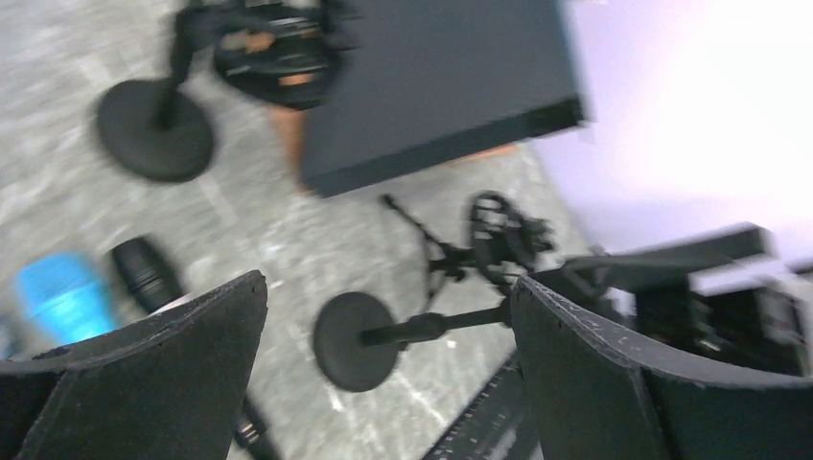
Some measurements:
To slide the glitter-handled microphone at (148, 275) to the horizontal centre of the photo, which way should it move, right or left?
Right

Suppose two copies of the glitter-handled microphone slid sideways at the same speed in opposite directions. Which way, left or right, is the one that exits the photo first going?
Left

